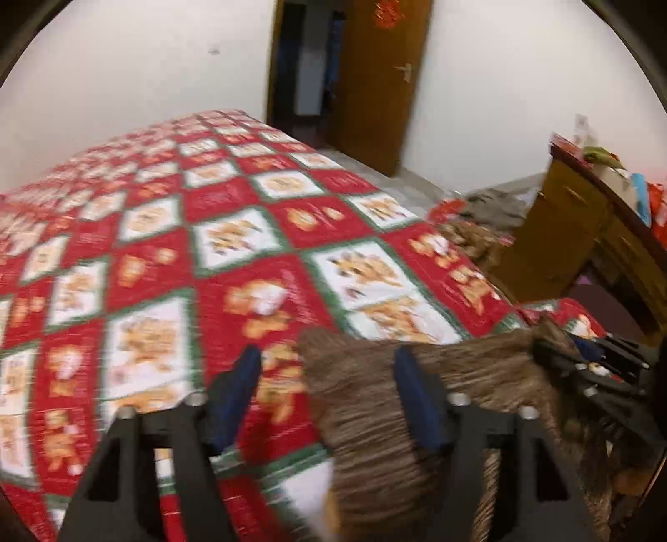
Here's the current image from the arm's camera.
Is the camera more than 58 cm away from the spot at pixel (487, 219)?
Answer:
yes
Which object, the spot at pixel (179, 298) or the spot at pixel (458, 112), has more distance to the camera?
Answer:
the spot at pixel (458, 112)
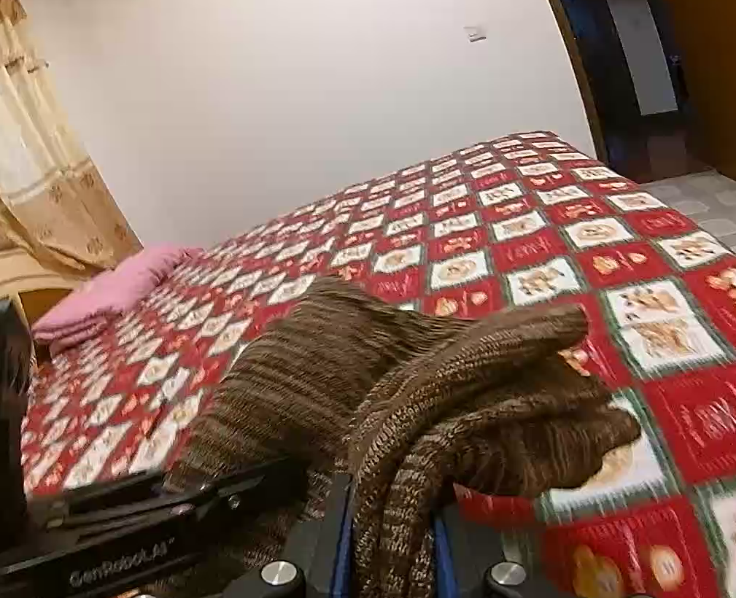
Is the camera more than 78 cm away from the spot at pixel (653, 338)?
Answer:
no
Which object, the spot at pixel (707, 241) or the spot at pixel (205, 60), has more distance to the camera?
Answer:
the spot at pixel (205, 60)
